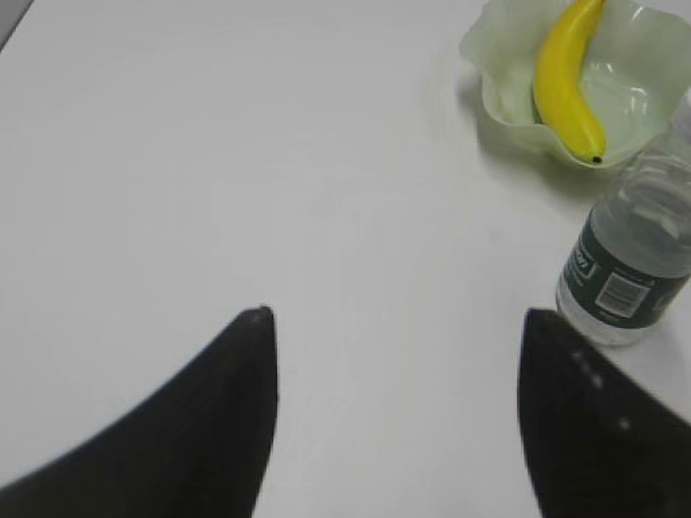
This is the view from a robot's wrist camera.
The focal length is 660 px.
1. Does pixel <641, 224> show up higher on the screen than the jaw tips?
yes
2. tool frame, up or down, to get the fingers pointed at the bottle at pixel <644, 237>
down
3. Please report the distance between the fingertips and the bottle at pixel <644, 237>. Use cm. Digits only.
24.9
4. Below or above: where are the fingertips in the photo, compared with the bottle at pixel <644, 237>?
below
